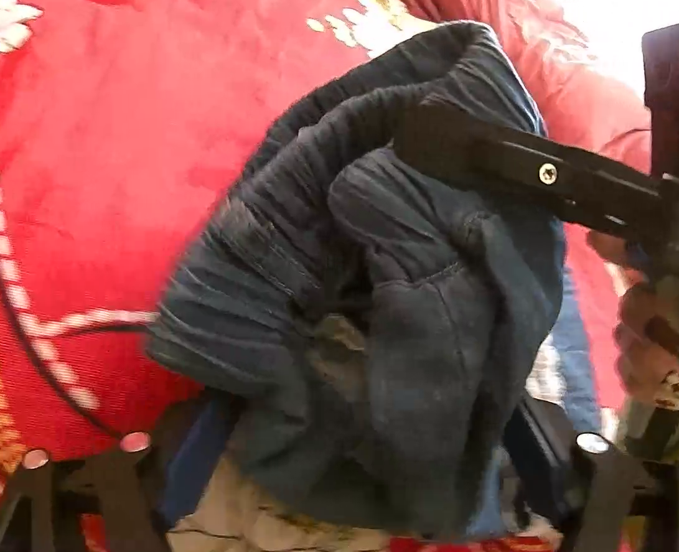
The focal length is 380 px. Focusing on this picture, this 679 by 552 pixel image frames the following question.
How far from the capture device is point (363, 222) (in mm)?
85

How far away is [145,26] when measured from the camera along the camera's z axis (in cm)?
16.1

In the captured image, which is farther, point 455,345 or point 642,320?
point 642,320

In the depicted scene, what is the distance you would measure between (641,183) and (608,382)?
366 mm

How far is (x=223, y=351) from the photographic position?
87mm

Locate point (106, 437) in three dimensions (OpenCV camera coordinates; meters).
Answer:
(-0.065, 0.044, 0.084)

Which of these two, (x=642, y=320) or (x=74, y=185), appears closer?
(x=74, y=185)

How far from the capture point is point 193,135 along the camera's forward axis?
0.153 meters

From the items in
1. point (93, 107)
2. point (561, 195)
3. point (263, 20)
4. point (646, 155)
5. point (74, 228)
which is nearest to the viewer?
point (561, 195)

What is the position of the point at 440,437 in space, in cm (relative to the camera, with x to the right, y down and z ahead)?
(2.4, 3.9, 8.4)

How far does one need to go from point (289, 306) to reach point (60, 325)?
0.067 m

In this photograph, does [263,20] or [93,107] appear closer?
[93,107]

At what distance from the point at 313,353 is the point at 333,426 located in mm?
19

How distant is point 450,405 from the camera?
0.083 meters

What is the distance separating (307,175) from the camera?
0.091 m

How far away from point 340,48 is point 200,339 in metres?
0.288

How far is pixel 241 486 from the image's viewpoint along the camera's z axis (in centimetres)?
10.2

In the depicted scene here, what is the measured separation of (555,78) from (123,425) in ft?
2.480

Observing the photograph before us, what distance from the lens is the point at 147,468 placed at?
0.222ft

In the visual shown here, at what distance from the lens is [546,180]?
0.077 m

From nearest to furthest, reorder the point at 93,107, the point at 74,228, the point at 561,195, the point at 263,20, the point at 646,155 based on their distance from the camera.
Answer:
the point at 561,195
the point at 74,228
the point at 93,107
the point at 263,20
the point at 646,155

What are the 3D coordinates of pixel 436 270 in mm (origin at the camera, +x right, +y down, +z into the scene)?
(22, -1, 84)

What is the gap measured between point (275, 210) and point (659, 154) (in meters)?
0.175
